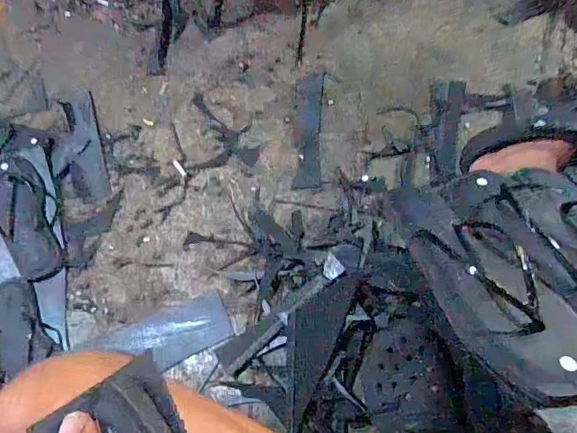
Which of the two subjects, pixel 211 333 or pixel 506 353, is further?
pixel 211 333

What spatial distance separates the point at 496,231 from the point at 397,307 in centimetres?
15.7

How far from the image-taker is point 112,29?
94.7cm

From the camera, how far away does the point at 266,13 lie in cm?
88.4

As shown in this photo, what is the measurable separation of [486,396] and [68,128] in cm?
84.1

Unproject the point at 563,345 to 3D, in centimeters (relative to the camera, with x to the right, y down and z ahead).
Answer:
(23.6, 11.1, 36.6)

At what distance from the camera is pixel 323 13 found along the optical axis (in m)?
0.865

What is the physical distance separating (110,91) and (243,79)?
283 mm

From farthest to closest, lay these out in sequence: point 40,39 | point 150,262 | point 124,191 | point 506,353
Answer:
point 40,39
point 124,191
point 150,262
point 506,353

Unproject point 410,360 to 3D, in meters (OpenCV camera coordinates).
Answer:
(0.142, 0.167, 0.498)

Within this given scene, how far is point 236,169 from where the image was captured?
753 millimetres

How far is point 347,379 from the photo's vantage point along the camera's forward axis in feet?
1.740

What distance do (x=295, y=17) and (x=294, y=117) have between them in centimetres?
24.3

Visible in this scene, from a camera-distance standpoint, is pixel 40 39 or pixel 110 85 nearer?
pixel 110 85

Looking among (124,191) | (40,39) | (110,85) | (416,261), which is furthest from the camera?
(40,39)

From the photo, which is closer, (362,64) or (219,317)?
(219,317)

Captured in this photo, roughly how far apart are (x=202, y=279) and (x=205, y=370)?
5.34 inches

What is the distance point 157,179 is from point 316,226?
1.027ft

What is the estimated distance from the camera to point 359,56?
0.807m

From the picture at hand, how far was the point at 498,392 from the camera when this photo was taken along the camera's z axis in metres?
0.415

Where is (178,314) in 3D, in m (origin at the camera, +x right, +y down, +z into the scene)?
(-0.163, 0.145, 0.631)

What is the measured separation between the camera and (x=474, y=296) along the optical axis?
1.545 ft

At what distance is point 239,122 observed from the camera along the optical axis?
0.802 m
